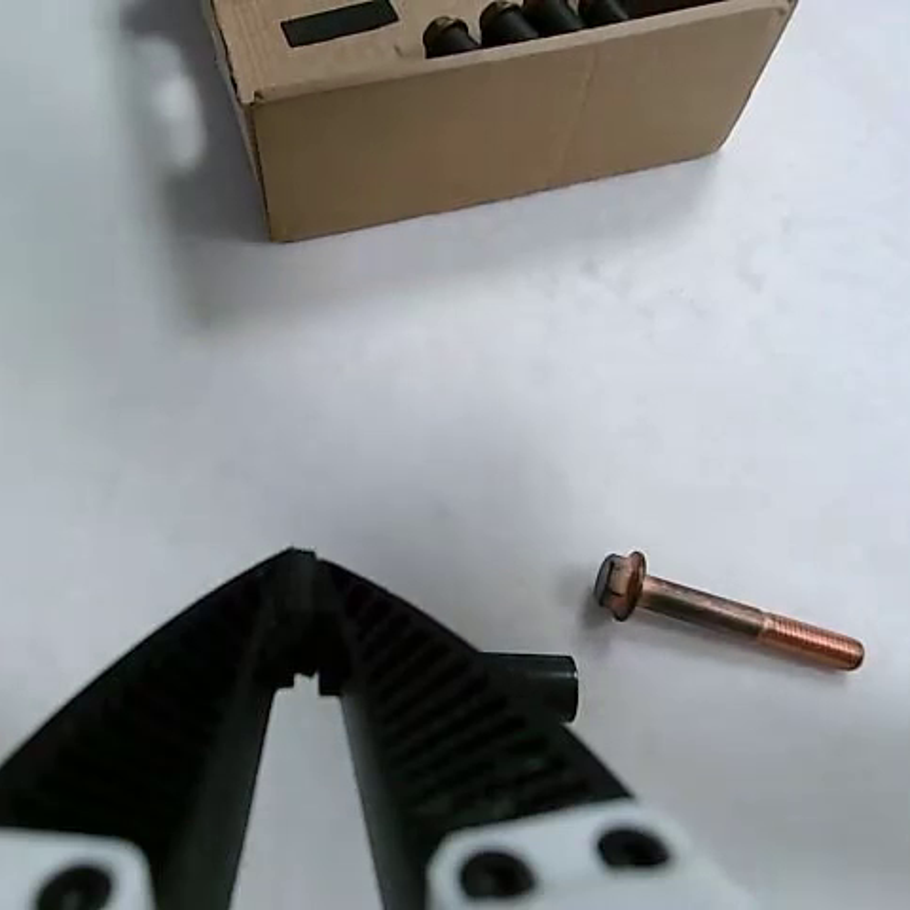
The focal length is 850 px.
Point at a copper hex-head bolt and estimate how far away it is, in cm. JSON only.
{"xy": [624, 586], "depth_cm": 24.0}
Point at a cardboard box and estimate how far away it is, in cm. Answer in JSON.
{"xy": [368, 131], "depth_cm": 28.7}
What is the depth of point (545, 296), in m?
0.311
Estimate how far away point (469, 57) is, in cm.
27.4
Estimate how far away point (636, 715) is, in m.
0.238
